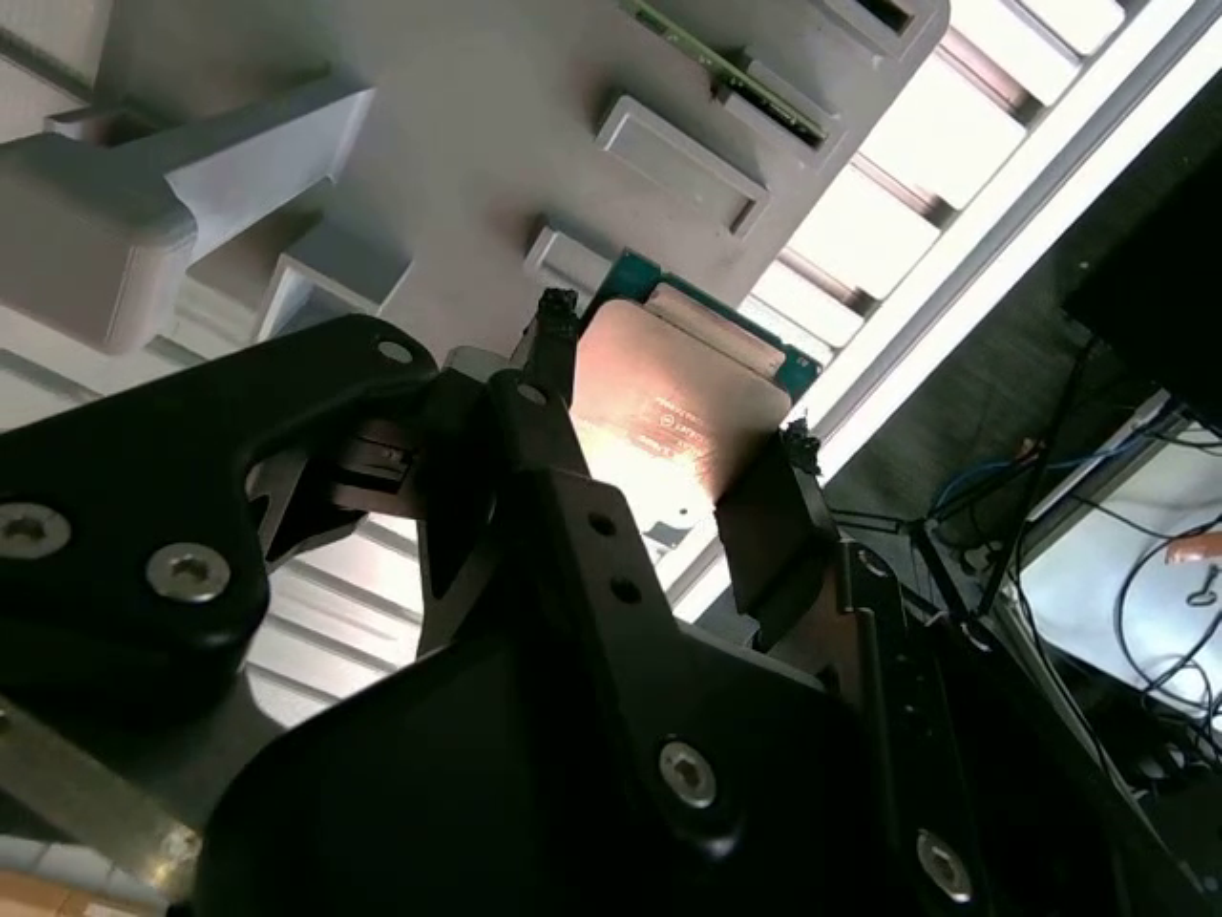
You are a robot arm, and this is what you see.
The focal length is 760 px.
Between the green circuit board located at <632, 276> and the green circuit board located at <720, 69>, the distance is 12.4 centimetres.
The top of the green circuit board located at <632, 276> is 13.9 centimetres above the table.
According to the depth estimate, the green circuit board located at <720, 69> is 22.1 centimetres from the camera.
